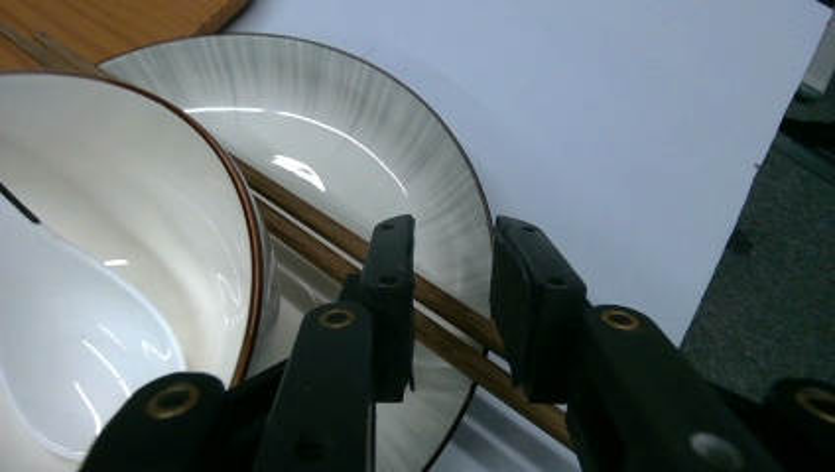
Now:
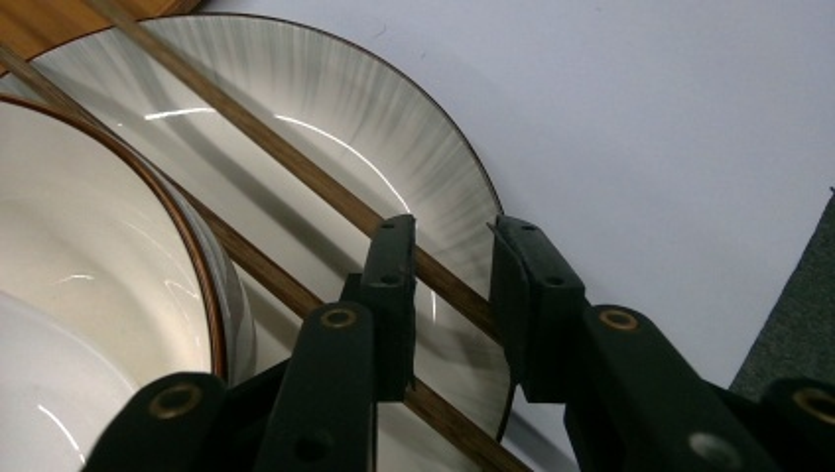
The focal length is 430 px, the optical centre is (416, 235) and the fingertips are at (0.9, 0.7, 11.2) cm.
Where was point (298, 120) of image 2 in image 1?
[302, 116]
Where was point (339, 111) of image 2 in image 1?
[337, 109]
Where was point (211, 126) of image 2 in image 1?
[228, 124]
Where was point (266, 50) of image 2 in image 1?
[275, 61]
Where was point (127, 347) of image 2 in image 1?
[174, 321]
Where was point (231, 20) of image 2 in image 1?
[246, 38]
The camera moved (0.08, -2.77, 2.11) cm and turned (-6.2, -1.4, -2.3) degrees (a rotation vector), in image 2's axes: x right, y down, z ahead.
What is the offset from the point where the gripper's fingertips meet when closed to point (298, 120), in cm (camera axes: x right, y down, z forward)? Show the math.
Same point in image 1: (302, 116)
Lens distortion: small
With the camera's turn undone = (302, 116) rotated by (6.2, 1.4, 2.3) degrees = (315, 61)
Shift in y = 61 - 120 = -59 px
Pixels from centre = 61 - 235 = -174 px
Depth = (focal length × move down - pixels from centre × move ahead) / shift = (430 × (-2.77) - (-174) × 2.11) / (-59) = (-1191.1 - (-367.14)) / (-59) = -823.96 / (-59) = 14.0 cm
Right of the camera = (x - centre x) × depth / focal length = (298 - 416) × 14.0 / 430 = -3.8 cm
Down from the camera = (y - centre y) × depth / focal length = (120 - 235) × 14.0 / 430 = -3.7 cm
Offset = (right, down, depth) - fingertips = (-3.8, -3.7, 14.0) - (0.9, 0.7, 11.2) = (-4.7, -4.4, 2.8) cm
Would the fingertips close on that exact spot? no
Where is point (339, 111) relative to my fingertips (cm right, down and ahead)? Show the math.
Same point in image 1: (337, 109)
Lens distortion: small
With the camera's turn undone = (337, 109) rotated by (6.2, 1.4, 2.3) degrees = (351, 54)
Shift in y = 54 - 111 = -57 px
Pixels from centre = 54 - 235 = -181 px
Depth = (focal length × move down - pixels from centre × move ahead) / shift = (430 × (-2.77) - (-181) × 2.11) / (-57) = (-1191.1 - (-381.91)) / (-57) = -809.19 / (-57) = 14.2 cm
Right of the camera = (x - centre x) × depth / focal length = (339 - 416) × 14.2 / 430 = -2.5 cm
Down from the camera = (y - centre y) × depth / focal length = (111 - 235) × 14.2 / 430 = -4.1 cm
Offset = (right, down, depth) - fingertips = (-2.5, -4.1, 14.2) - (0.9, 0.7, 11.2) = (-3.4, -4.8, 3.0) cm
Would the fingertips close on that exact spot? no
